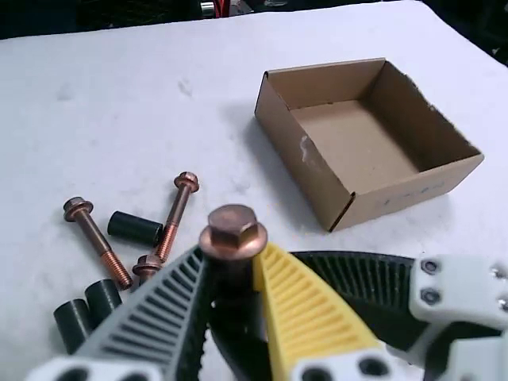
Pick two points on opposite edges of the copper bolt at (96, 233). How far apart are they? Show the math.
True span ~ 7.0 cm
Endpoints: (69, 199), (131, 278)
Span in pixels = sqrt((131 - 69)**2 + (278 - 199)**2) = 100 px
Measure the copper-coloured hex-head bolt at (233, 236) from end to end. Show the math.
True span ~ 1.8 cm
Endpoints: (233, 204), (233, 260)
Span in pixels = 260 - 204 = 56 px
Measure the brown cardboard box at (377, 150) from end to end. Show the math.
True span ~ 15.4 cm
Endpoints: (326, 64), (410, 204)
Span in pixels = sqrt((410 - 326)**2 + (204 - 64)**2) = 163 px
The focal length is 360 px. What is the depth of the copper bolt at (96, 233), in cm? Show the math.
Depth = focal length * true span / span in pixels = 360 * 7.0 / 100 = 25.2 cm
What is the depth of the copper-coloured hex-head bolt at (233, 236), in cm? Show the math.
Depth = focal length * true span / span in pixels = 360 * 1.8 / 56 = 11.6 cm
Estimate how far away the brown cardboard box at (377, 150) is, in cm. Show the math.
Depth = focal length * true span / span in pixels = 360 * 15.4 / 163 = 34.0 cm
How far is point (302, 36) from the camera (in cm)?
47.2
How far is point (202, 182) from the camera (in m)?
0.299
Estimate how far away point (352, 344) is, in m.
0.080
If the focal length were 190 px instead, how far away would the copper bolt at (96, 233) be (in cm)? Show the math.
Depth = focal length * true span / span in pixels = 190 * 7.0 / 100 = 13.3 cm
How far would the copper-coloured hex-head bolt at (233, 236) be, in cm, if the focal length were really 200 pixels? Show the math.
Depth = focal length * true span / span in pixels = 200 * 1.8 / 56 = 6.4 cm
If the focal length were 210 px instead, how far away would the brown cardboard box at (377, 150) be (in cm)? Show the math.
Depth = focal length * true span / span in pixels = 210 * 15.4 / 163 = 19.8 cm
